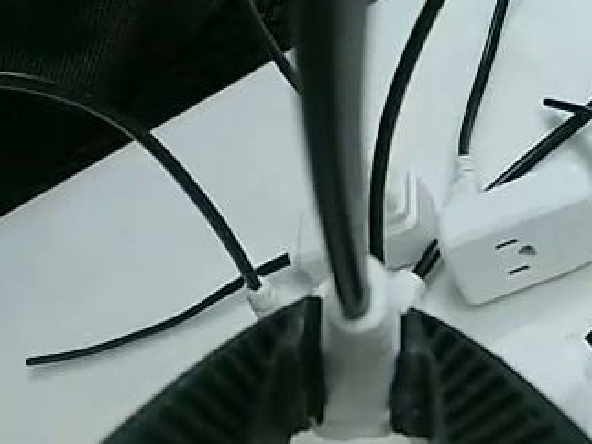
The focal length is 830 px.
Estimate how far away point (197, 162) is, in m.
0.408
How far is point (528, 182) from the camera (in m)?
0.265
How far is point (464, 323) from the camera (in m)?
0.272
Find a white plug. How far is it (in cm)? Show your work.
Pixel: (510, 237)
Endpoints: (518, 178), (545, 280)
Span in pixels = sqrt((545 - 518)^2 + (280 - 178)^2) = 106 px
Physical span ≈ 3.3 cm
Depth = focal length * physical span / span in pixels = 830 * 3.3 / 106 = 25.8 cm
